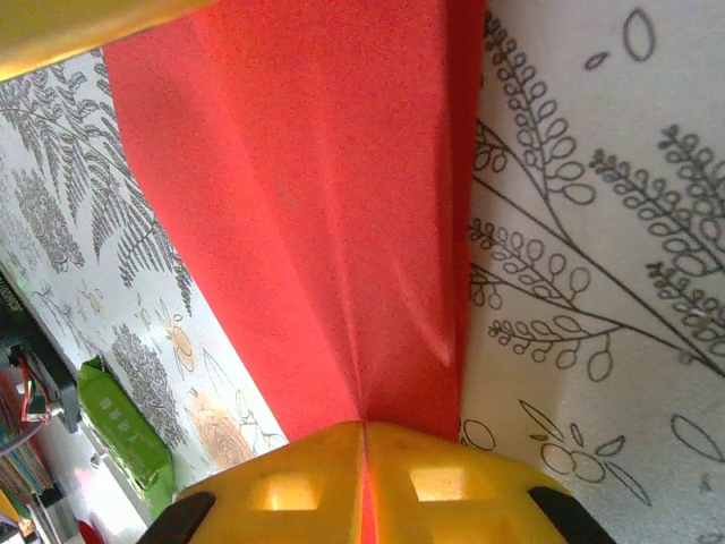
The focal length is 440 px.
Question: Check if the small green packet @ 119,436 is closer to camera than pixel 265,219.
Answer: no

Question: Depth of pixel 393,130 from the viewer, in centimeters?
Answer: Roughly 6 cm.

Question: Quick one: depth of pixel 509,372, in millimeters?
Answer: 65 mm.

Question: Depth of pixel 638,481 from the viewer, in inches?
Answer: It's roughly 2 in from the lens.

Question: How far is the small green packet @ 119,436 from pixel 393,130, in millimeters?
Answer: Approximately 211 mm.

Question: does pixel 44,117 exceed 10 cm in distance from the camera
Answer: yes

